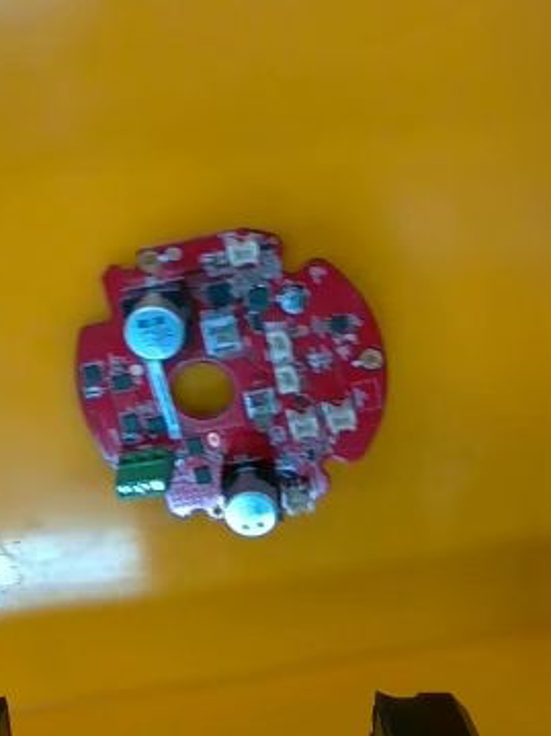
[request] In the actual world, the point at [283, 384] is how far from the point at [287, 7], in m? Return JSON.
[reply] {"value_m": 0.101}
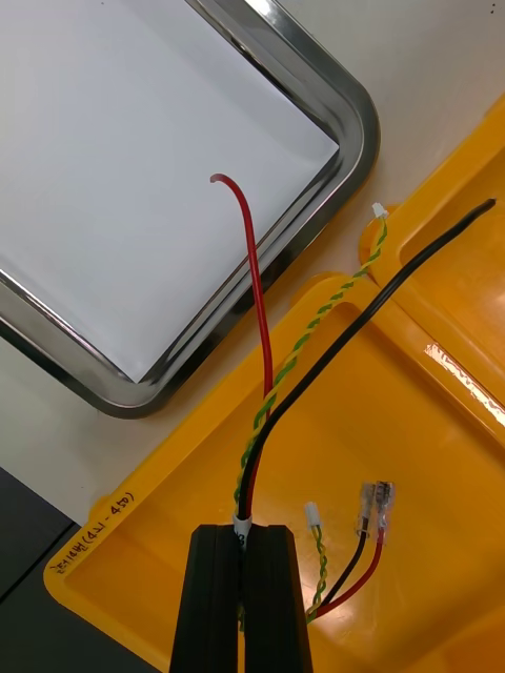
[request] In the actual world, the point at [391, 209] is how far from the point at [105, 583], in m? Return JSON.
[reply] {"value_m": 0.336}
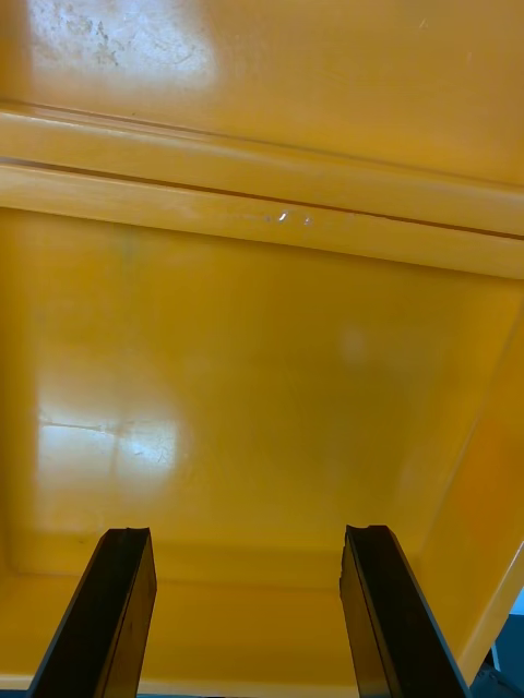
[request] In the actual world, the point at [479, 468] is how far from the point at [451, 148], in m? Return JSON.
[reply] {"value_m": 0.189}
